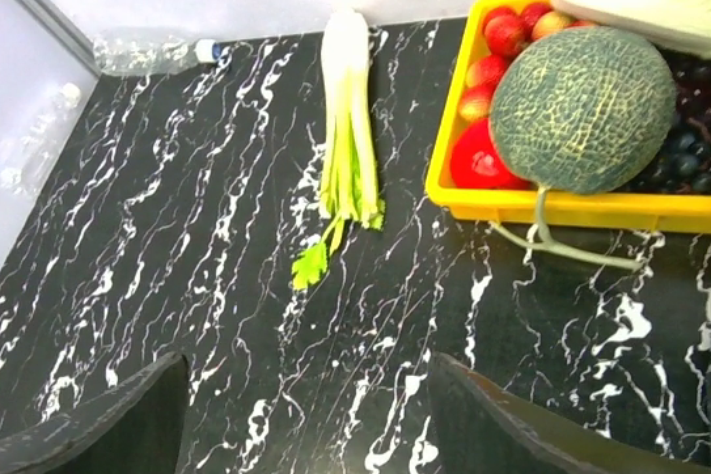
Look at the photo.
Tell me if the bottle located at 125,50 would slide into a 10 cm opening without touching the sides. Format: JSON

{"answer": true}

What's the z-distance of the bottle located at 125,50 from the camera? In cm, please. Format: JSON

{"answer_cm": 82}

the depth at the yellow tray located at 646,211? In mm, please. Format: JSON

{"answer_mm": 388}

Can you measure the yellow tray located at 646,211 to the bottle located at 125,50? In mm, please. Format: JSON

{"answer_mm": 784}

